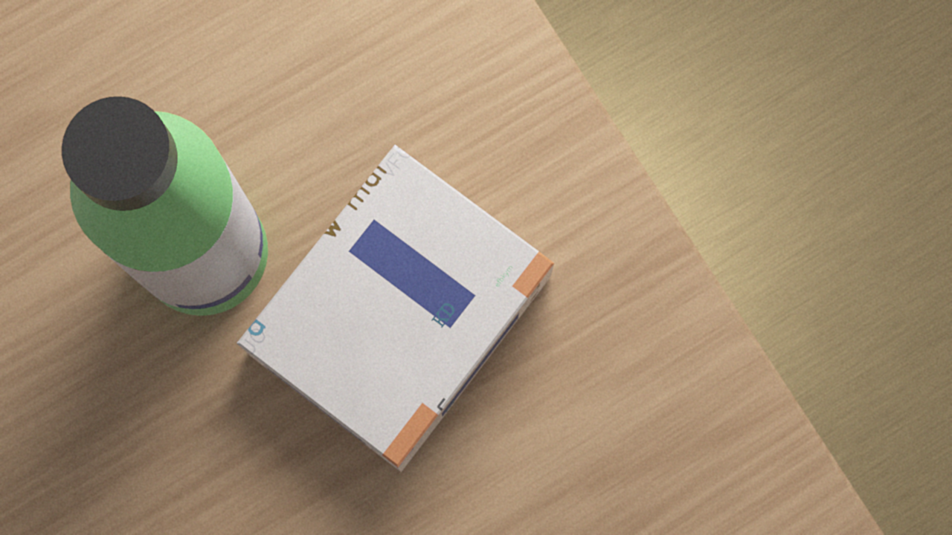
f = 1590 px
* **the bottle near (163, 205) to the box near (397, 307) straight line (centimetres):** 11.8
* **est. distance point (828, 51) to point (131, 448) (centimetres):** 99.4
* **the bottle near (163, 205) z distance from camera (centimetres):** 45.9
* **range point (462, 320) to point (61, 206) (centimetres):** 15.9
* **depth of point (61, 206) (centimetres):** 58.8
